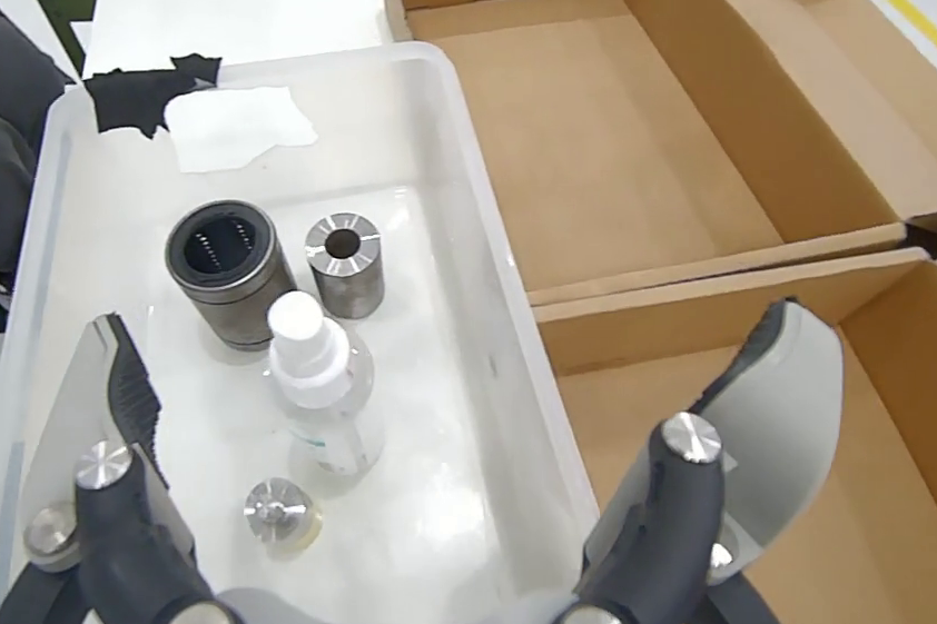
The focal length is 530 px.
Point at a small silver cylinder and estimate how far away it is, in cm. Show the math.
Pixel: (343, 243)
Edge pixels: (340, 212), (349, 318)
Size in pixels = √((349 − 340)² + (318 − 212)²) = 106 px
True size ≈ 5.8 cm
Distance = focal length × true size ÷ size in pixels = 530 × 5.8 ÷ 106 = 29.0 cm
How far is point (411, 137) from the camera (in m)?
0.317
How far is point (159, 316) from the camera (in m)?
0.304
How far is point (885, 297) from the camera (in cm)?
26.6
